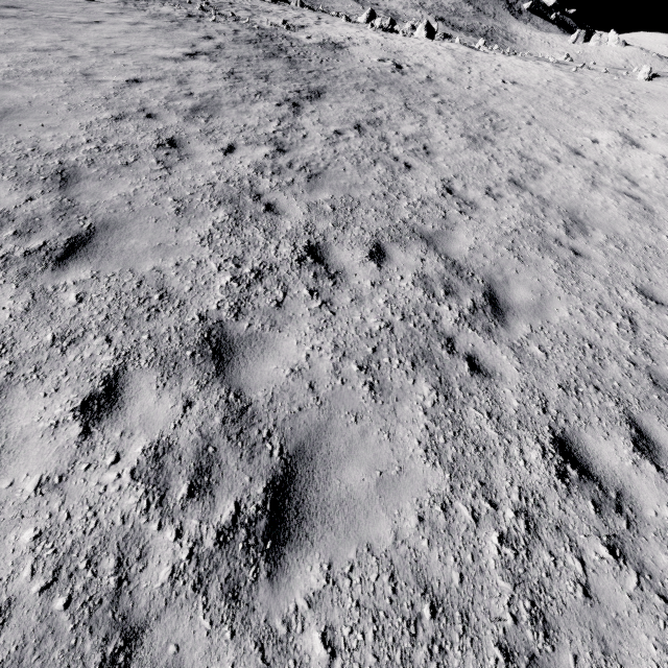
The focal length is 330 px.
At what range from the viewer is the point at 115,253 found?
4359 mm

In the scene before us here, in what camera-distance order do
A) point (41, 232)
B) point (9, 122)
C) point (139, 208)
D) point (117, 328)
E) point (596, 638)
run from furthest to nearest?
point (9, 122) > point (139, 208) > point (41, 232) > point (117, 328) > point (596, 638)

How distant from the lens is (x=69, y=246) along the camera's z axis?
4.27 meters

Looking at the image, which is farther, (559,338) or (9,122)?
(9,122)

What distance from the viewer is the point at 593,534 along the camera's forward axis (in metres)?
3.14

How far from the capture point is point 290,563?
2.61 m

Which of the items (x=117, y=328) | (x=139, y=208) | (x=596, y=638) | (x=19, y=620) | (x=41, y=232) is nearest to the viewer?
(x=19, y=620)

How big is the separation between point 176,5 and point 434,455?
979 inches

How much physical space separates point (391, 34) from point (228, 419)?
1281 inches

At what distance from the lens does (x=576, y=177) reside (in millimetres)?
8961

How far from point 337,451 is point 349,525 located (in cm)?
63

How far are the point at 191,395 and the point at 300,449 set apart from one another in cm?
120

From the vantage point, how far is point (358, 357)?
13.1 ft

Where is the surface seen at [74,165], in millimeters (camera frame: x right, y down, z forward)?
(-4232, -2750, 5449)

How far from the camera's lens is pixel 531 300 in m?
5.25

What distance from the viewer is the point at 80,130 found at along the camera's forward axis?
621 centimetres

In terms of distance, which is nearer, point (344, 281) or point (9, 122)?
point (344, 281)

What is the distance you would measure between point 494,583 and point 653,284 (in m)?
6.29

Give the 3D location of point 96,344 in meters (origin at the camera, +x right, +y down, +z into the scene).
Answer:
(-2.47, 0.11, 3.47)

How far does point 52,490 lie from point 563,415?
509 centimetres

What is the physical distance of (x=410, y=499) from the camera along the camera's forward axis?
308 centimetres

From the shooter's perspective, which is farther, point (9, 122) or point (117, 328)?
point (9, 122)

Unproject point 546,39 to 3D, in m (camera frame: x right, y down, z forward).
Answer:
(48.65, -67.54, 76.50)
